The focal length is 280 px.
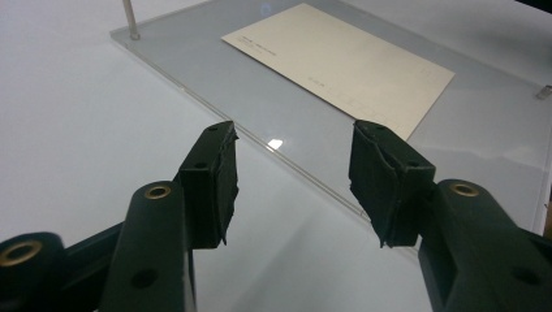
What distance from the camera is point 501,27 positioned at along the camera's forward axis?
1.219 feet

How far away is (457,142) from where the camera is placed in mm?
212

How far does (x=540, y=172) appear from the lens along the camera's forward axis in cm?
20.1

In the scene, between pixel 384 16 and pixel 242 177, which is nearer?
pixel 242 177

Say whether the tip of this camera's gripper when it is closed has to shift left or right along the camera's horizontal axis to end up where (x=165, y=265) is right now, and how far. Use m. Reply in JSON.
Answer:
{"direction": "left", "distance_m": 0.025}

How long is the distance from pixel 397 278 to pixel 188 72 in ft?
0.67

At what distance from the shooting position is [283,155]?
18.2 cm

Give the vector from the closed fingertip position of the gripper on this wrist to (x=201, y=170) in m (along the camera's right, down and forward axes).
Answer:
(-0.025, 0.009, -0.032)

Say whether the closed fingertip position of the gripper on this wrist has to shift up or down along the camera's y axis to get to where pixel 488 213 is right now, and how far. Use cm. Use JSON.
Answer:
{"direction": "down", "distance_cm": 1.8}

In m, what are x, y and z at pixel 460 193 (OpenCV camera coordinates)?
(0.047, 0.009, 0.072)

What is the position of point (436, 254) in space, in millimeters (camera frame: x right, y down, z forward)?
(40, 24, 70)

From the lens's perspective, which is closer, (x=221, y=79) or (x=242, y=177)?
(x=242, y=177)

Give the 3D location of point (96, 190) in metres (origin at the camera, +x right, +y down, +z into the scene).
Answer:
(-0.096, 0.018, 0.150)

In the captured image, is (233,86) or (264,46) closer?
(233,86)

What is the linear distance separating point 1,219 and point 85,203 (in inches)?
1.38

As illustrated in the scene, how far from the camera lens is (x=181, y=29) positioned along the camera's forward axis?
0.877 ft

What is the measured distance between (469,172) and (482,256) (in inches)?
6.60

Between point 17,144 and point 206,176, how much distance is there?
157 millimetres

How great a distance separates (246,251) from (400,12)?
1.212ft

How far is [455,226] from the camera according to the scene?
6.3cm

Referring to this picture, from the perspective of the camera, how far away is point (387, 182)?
3.27 inches

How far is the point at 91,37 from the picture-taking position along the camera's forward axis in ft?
0.79

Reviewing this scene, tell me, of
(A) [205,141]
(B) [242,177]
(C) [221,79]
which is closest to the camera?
(A) [205,141]

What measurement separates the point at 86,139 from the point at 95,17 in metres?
0.16

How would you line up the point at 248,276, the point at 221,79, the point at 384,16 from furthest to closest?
the point at 384,16 → the point at 221,79 → the point at 248,276

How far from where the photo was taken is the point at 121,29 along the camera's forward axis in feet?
0.83

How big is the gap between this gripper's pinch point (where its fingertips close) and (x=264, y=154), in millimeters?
74
